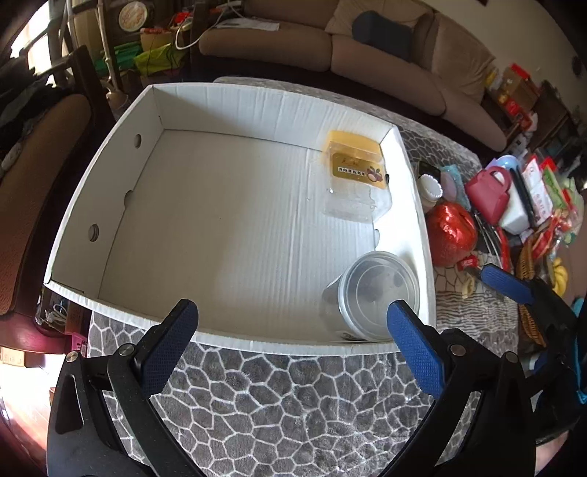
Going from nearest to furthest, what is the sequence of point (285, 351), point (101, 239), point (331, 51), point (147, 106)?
point (285, 351)
point (101, 239)
point (147, 106)
point (331, 51)

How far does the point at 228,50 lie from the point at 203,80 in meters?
0.213

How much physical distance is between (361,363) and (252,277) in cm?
17.6

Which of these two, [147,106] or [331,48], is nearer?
[147,106]

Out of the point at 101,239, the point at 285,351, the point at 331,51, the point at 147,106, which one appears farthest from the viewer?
the point at 331,51

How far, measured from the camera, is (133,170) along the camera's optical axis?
0.263 metres

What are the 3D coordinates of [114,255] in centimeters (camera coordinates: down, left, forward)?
(2.6, 23.8, 23.5)

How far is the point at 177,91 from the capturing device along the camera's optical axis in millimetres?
256

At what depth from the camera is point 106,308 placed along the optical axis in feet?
0.434

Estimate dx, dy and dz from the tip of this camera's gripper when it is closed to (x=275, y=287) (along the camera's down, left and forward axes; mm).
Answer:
(26, 19, 135)

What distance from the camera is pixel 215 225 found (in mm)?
283

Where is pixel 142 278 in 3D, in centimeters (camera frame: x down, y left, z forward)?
(5.3, 18.7, 23.5)

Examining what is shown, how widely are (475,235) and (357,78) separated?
87.9 cm

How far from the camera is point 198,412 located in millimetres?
184

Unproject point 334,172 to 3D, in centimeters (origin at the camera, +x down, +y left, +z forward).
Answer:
(-8.2, -5.5, 28.0)

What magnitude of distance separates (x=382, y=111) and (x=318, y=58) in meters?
0.511

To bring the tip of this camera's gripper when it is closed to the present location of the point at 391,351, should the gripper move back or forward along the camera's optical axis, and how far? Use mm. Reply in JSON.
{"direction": "forward", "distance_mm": 30}

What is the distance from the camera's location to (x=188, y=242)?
267 millimetres

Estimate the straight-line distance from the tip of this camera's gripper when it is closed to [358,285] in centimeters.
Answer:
8.7

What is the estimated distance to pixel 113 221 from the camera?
0.778ft

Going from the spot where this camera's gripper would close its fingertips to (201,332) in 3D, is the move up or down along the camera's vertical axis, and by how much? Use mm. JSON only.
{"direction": "down", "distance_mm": 35}

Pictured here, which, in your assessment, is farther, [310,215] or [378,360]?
[310,215]

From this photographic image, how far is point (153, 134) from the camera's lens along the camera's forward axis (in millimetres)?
294

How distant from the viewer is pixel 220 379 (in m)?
0.208

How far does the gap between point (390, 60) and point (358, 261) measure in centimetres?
118.6

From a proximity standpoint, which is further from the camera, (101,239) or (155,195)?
(155,195)

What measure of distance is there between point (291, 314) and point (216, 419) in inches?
6.35
